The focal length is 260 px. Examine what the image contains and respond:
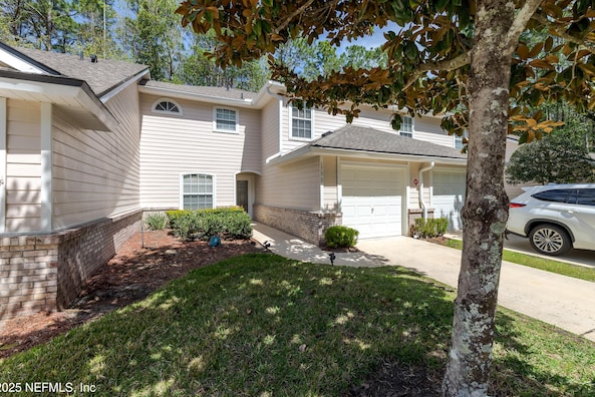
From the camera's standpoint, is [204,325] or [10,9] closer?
[204,325]

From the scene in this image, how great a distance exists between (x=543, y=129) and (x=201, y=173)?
1147 cm

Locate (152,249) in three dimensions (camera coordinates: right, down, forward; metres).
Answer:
(-3.85, 1.34, 7.03)

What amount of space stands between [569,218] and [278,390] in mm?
7801

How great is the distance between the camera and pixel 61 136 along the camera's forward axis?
13.5 feet

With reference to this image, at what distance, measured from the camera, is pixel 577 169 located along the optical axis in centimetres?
997

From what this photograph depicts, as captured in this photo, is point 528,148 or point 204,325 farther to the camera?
point 528,148

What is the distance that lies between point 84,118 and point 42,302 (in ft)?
9.16

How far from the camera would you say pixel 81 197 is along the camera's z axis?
4.91 meters

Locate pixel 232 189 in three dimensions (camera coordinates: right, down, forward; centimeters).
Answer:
(-301, -41, 1214)

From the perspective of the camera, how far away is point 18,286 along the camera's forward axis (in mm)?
3538

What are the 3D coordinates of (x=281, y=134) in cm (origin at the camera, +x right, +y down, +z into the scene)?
(-60, -243, 981)

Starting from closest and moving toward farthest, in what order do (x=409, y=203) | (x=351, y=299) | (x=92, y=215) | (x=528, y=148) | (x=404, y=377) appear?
1. (x=404, y=377)
2. (x=351, y=299)
3. (x=92, y=215)
4. (x=409, y=203)
5. (x=528, y=148)

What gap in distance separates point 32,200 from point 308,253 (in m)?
5.19

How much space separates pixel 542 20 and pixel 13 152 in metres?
5.91

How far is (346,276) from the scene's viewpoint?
451cm

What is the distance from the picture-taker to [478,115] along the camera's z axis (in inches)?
62.0

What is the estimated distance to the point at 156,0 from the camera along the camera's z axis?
2061cm

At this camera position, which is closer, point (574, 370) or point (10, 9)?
point (574, 370)

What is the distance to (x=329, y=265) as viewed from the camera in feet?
18.1

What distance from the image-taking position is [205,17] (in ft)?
6.77

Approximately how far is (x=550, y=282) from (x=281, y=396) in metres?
5.47

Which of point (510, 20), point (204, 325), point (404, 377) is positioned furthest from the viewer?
point (204, 325)
